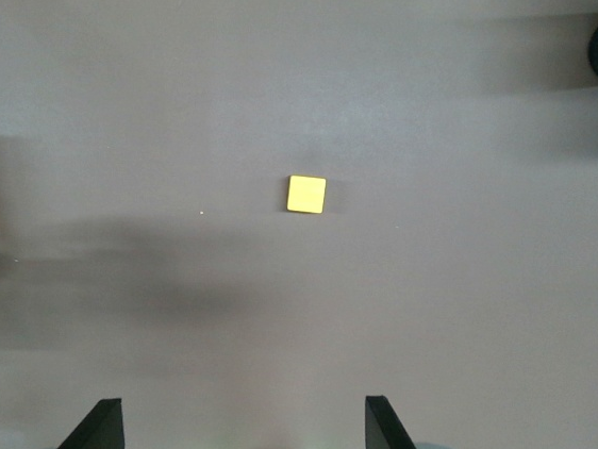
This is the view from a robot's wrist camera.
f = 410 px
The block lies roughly 45.0 cm from the fingertips.
